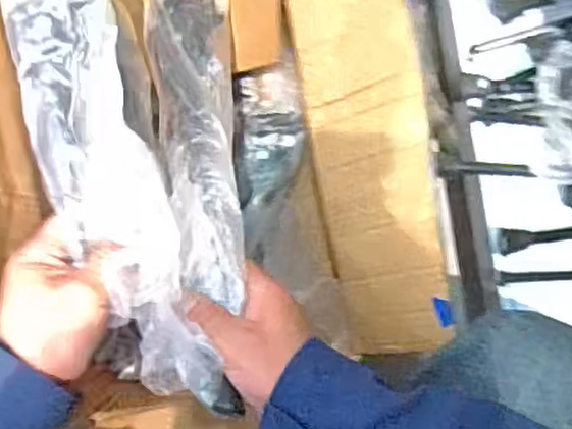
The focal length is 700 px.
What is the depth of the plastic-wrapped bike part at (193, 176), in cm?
52.7
